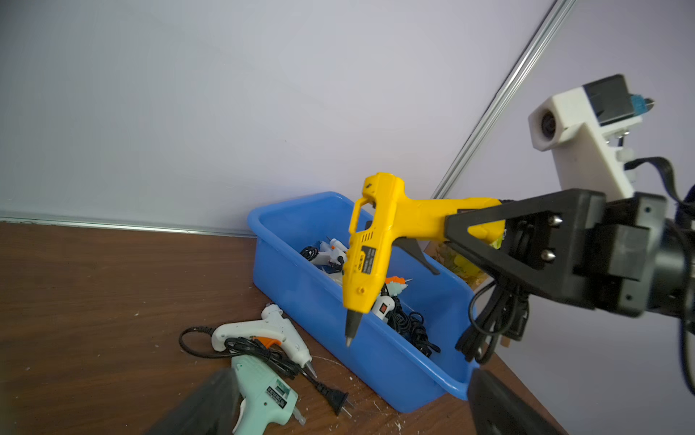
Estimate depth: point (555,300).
14.5 centimetres

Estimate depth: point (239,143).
43.6 centimetres

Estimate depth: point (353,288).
19.3 centimetres

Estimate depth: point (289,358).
34.5 centimetres

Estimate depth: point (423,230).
17.9 centimetres

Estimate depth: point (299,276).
35.7 centimetres

